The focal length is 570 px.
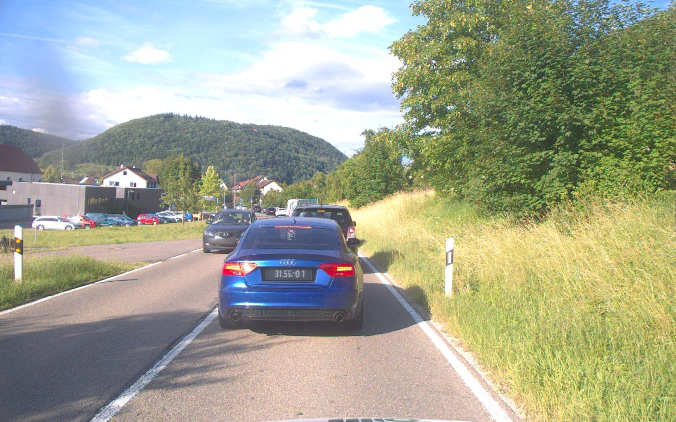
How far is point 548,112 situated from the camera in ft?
52.5

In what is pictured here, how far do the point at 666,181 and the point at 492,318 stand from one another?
10.6m

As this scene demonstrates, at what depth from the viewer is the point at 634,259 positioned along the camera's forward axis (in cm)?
850

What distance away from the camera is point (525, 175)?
673 inches

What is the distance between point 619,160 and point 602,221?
4.91 metres

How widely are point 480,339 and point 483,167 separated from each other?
38.2 feet

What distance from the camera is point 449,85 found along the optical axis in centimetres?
2313

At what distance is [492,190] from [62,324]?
15433 millimetres

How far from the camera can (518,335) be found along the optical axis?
6.42 metres

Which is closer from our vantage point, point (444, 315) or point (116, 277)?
point (444, 315)

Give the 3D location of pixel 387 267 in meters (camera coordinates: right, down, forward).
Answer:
(1.17, 1.53, 15.16)

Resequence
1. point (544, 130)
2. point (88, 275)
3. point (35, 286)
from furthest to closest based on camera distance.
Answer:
point (544, 130)
point (88, 275)
point (35, 286)

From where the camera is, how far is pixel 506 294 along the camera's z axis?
855 centimetres

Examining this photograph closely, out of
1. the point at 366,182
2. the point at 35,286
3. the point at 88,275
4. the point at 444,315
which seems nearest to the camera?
the point at 444,315

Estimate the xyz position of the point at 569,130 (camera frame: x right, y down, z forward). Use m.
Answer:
(6.17, -2.00, 15.51)

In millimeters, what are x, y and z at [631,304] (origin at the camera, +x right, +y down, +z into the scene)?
(3169, 1017, 6254)

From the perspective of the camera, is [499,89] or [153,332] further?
[499,89]

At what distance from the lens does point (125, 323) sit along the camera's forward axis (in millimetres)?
7383

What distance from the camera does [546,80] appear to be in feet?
54.5

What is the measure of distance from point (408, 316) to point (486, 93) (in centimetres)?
1067

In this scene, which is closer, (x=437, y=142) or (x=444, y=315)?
(x=444, y=315)

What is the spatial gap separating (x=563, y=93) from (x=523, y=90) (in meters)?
2.51

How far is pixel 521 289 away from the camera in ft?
30.6
